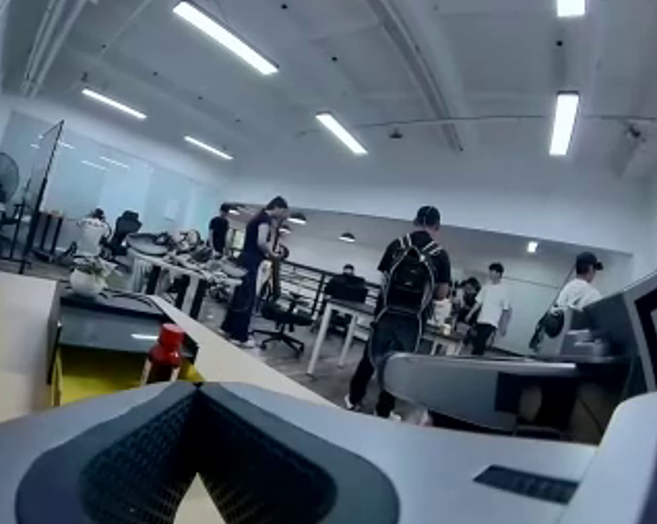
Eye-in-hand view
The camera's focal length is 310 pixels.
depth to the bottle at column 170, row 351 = 1.2 ft
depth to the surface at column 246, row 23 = 10.1 ft
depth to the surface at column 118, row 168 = 14.5 ft
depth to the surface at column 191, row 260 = 7.1 ft
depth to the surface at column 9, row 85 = 8.9 ft
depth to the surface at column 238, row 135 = 18.0 ft
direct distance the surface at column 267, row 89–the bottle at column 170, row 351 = 16.8 ft
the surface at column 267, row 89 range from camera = 14.9 ft
